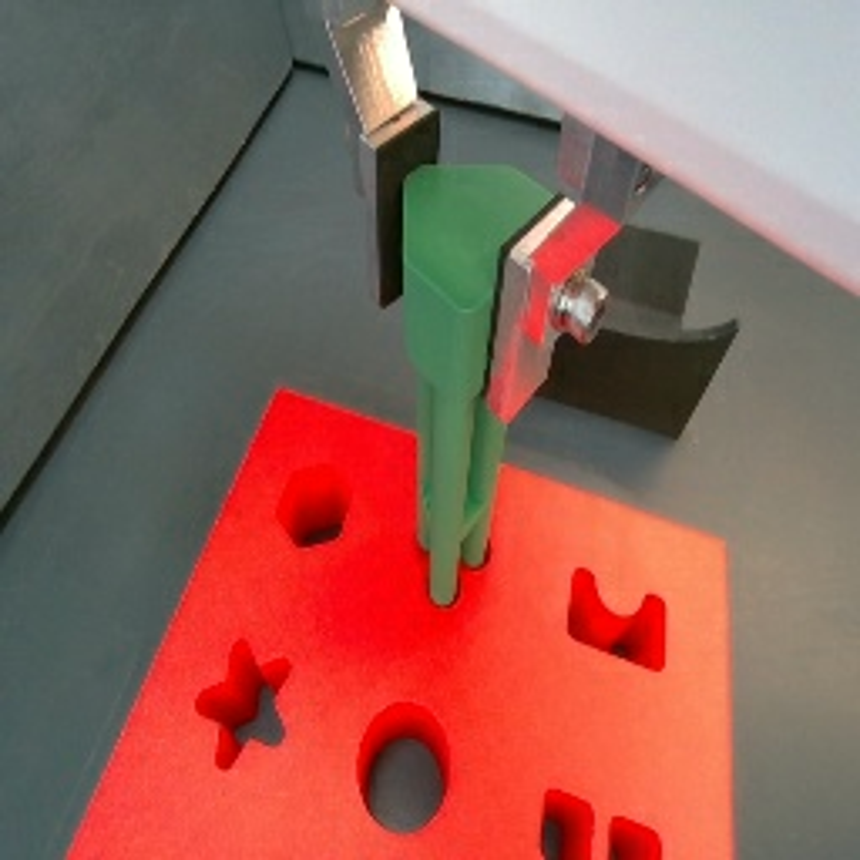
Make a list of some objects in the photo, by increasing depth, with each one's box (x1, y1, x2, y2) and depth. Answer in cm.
red shape sorter board: [71, 393, 732, 860], 21.4 cm
black curved bracket: [538, 225, 739, 437], 30.0 cm

